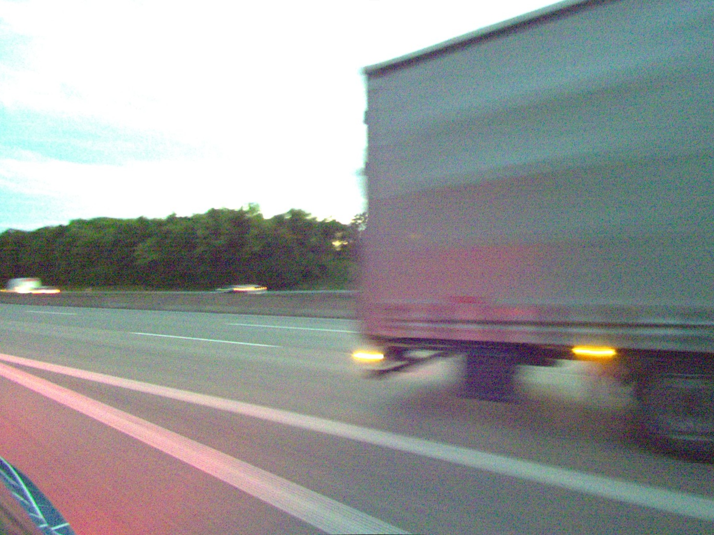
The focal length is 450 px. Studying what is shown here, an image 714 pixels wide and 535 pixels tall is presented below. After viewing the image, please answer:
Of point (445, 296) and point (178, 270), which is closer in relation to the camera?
point (445, 296)

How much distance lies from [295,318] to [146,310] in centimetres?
1234

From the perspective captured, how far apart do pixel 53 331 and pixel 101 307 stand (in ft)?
56.3

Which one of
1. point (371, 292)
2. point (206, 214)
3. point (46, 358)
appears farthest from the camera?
point (206, 214)

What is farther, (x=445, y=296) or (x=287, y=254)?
(x=287, y=254)

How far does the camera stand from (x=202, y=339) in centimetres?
1168

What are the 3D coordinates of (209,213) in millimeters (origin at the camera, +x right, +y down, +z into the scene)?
(-24315, -8763, 74953)

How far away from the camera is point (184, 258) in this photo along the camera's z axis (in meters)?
73.2

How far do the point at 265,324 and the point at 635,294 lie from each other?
14332 millimetres

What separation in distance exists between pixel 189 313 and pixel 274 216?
2221 inches

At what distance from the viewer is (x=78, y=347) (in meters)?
10.6

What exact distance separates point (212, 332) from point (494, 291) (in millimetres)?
11504

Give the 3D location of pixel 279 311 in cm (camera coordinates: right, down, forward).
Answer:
(-359, 199, 2098)

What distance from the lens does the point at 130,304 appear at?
2860 cm

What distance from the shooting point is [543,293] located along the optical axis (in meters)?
4.01

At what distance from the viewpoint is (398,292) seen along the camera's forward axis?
16.1 feet

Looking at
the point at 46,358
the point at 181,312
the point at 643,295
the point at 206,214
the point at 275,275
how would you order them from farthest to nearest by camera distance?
the point at 206,214 → the point at 275,275 → the point at 181,312 → the point at 46,358 → the point at 643,295

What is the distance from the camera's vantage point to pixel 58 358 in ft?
30.0

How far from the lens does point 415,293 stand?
479 cm

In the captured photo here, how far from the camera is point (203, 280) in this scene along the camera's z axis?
72.4m

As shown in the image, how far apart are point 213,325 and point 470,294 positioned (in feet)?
44.8

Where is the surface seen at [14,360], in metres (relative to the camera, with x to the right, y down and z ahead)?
(-6.45, 1.71, 8.71)

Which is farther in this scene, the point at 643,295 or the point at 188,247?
the point at 188,247
